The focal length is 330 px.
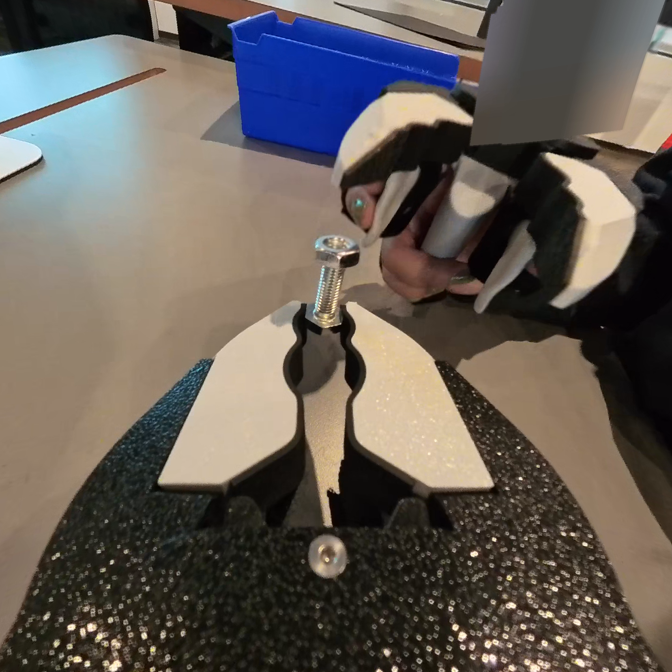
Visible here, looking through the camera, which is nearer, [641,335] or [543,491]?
[543,491]

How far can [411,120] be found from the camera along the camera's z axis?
0.340ft

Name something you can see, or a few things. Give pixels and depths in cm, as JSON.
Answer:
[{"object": "nut", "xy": [336, 250], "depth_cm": 10.0}, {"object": "bolt", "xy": [326, 292], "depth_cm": 11.2}, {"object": "blue bin", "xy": [335, 79], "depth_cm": 34.4}]

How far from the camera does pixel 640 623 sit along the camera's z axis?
0.491ft

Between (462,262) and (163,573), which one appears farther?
(462,262)

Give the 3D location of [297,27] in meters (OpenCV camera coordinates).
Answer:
(-0.057, -0.442, 0.455)

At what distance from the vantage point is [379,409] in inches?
3.17

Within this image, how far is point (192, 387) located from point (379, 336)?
0.058m

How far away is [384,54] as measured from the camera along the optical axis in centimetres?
47.5

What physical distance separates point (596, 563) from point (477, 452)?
0.077ft

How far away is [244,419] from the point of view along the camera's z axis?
76 millimetres

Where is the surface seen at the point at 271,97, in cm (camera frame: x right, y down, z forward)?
(-7.5, -27.2, 36.3)

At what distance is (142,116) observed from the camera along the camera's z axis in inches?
15.31

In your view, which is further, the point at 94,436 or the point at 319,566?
the point at 94,436

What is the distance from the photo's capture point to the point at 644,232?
24.8 cm

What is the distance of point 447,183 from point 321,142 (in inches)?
11.37

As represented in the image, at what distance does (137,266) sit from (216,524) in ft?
0.723

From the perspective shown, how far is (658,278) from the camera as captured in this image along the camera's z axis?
25.8cm
